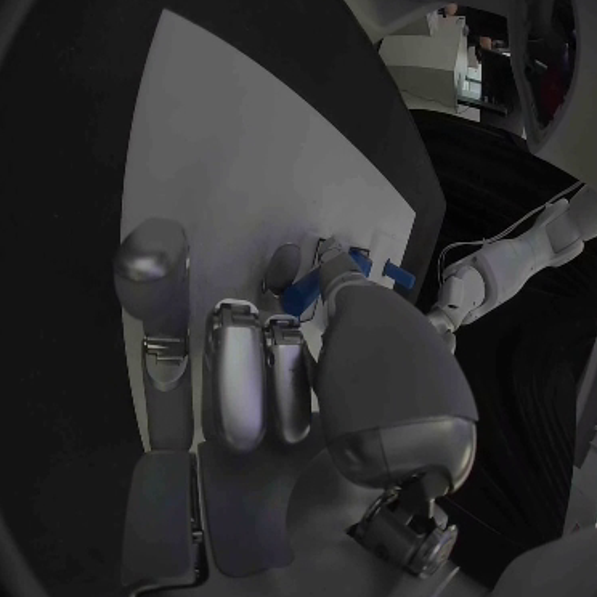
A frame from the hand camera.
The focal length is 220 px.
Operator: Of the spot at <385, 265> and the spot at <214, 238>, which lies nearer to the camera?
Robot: Looks like the spot at <214, 238>.
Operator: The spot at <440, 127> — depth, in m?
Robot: Its depth is about 1.059 m.
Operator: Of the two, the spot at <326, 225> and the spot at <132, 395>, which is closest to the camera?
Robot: The spot at <132, 395> is in front.
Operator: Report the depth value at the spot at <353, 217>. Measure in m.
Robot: About 0.191 m from the camera.
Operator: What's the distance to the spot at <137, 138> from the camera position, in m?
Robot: Approximately 0.062 m.
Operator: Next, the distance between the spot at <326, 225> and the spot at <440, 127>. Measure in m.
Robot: Around 1.532 m.
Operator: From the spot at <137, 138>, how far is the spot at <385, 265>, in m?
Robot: Close to 0.281 m.
